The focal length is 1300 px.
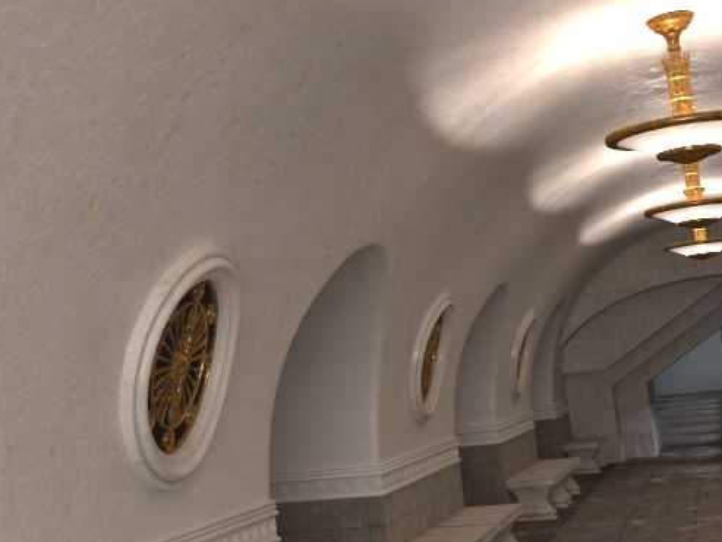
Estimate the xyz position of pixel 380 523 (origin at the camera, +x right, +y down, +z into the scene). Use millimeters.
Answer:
(147, 2040, 10625)

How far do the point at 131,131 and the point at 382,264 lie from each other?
192 inches

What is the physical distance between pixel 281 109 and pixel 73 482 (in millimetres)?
2041

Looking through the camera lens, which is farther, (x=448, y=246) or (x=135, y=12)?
(x=448, y=246)

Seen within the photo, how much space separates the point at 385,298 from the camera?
10238 millimetres

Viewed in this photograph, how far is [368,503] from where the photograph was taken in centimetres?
1065

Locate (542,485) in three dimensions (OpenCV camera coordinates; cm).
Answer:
(222, 264, 1630)

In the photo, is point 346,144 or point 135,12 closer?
point 135,12

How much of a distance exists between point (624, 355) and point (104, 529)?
18513mm

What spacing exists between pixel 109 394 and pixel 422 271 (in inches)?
216

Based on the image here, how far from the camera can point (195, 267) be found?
622cm

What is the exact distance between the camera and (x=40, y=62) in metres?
4.28

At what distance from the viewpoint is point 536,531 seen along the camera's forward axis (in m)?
15.3

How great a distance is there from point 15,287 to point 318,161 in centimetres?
272

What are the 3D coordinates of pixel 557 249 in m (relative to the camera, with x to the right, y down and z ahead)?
(2.51, -0.28, 16.87)

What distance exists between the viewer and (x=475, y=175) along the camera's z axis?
410 inches

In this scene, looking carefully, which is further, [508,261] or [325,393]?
[508,261]

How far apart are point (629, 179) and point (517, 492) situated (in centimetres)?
416

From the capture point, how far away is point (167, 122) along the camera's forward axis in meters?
5.36

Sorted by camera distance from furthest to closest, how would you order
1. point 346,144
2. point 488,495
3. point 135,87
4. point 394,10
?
point 488,495
point 346,144
point 394,10
point 135,87

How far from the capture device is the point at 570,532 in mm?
14873

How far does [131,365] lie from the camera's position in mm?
5907

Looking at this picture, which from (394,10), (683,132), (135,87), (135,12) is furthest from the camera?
(683,132)
